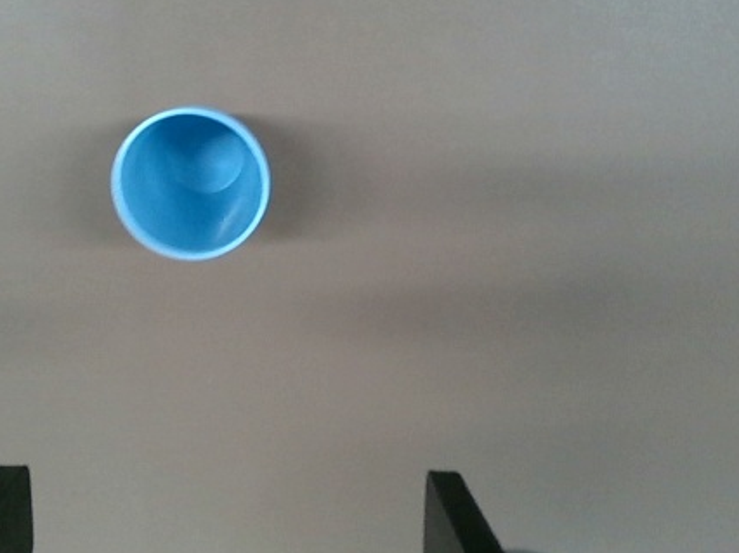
Query: Lateral shift needed to align the end effector with the light-blue cup?
A. 4.4 centimeters left
B. 4.4 centimeters right
Result: A.
Query: depth from camera for the light-blue cup
A. 44.2 centimeters
B. 23.3 centimeters
C. 83.8 centimeters
D. 158.6 centimeters
Result: A.
Query: Hand frame: the light-blue cup's up/down offset from the tool axis?
A. 7.1 centimeters down
B. 7.1 centimeters up
Result: B.
